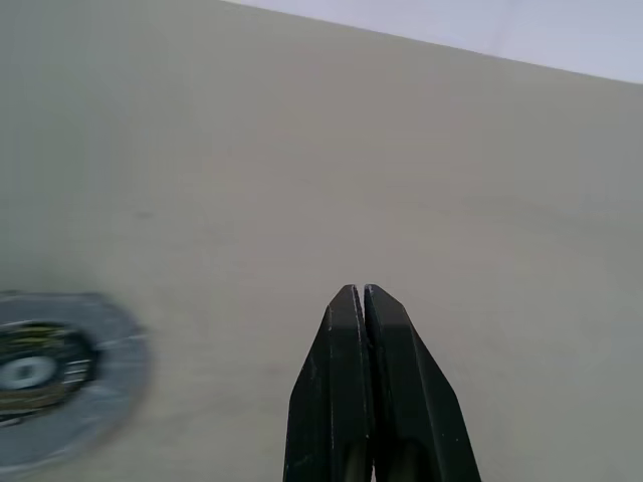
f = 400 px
Q: Which lies at a shorter distance from the camera: the spot at pixel (385, 342) or the spot at pixel (504, 47)?
A: spot at pixel (385, 342)
Q: Let me know the depth of the spot at pixel (92, 347). Report lengths in centimetres. Roughly is fine.
A: 17
Q: Estimate the distance between the camera and the spot at pixel (40, 358). Report lengths in centimetres. Roughly is fine.
A: 16
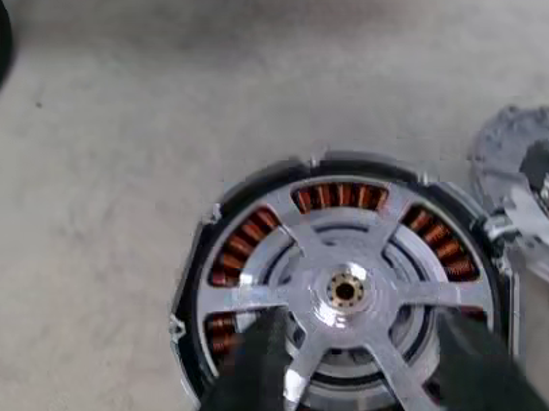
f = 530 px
Q: Let me know the depth of the spot at pixel (77, 175). Report lengths in centimetres. Roughly is fine.
A: 20
Q: Estimate the distance between the camera and the spot at pixel (246, 148). Report lengths in centimetres. Roughly is fine.
A: 20
